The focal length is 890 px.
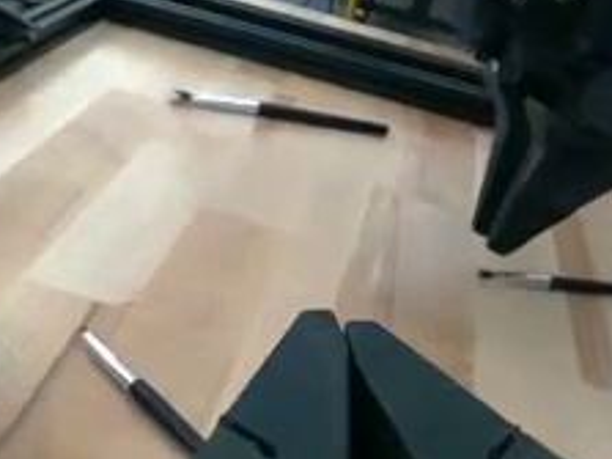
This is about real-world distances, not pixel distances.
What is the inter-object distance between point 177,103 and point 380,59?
187 mm

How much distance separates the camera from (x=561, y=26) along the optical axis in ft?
1.094

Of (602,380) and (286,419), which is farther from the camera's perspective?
(602,380)

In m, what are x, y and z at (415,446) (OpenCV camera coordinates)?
(0.009, 0.018, 0.073)

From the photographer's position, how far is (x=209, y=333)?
12.94 inches

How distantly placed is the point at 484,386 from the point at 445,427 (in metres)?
0.274

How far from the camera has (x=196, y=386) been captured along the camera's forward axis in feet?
0.985

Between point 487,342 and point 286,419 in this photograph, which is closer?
point 286,419

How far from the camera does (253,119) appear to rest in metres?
0.520

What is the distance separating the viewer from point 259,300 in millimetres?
355

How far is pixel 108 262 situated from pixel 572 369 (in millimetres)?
192

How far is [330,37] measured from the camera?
64.4cm

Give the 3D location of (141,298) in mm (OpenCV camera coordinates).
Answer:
(-63, 26, 338)

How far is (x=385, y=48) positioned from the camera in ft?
2.113

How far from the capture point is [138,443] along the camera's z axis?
27.0 cm

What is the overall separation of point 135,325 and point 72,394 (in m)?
0.045

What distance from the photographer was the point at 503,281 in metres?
0.419

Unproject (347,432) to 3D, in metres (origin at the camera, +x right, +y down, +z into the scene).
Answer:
(0.003, 0.017, 0.077)

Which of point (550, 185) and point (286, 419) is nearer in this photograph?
point (286, 419)

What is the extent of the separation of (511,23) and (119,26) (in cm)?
33.8

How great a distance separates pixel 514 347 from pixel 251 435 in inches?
12.26
